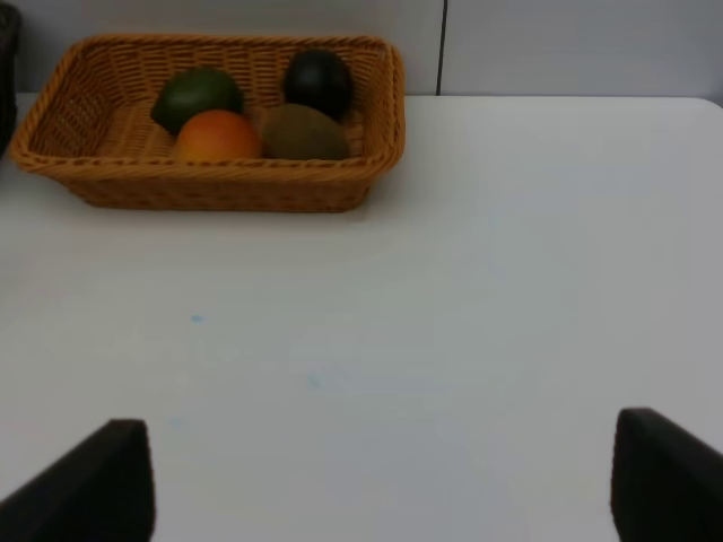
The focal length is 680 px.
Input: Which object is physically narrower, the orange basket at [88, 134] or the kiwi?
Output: The kiwi.
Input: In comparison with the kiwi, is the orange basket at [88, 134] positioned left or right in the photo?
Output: Left.
